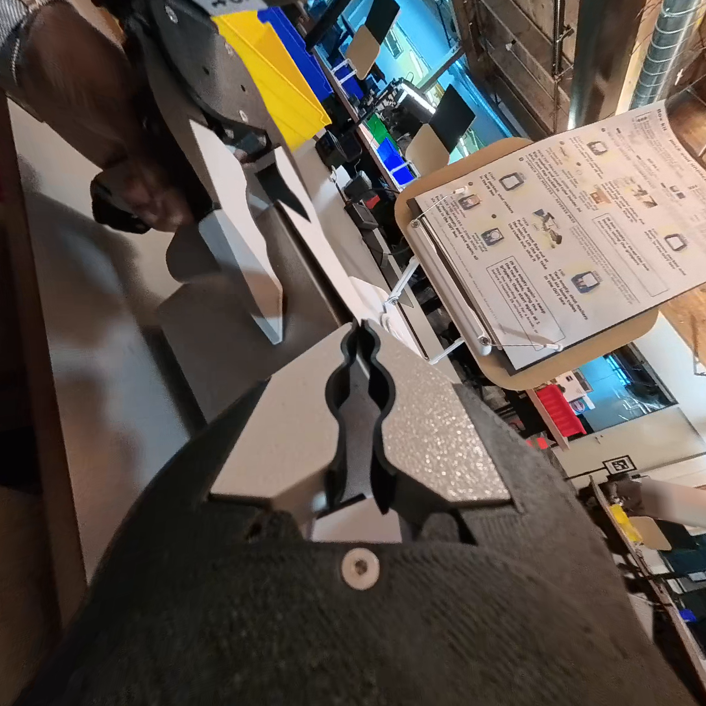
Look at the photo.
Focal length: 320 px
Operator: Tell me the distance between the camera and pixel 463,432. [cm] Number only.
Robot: 7.8
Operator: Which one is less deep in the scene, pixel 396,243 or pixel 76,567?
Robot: pixel 76,567
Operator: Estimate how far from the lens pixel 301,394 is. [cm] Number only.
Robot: 9.1
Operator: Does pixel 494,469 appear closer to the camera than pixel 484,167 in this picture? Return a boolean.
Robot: True
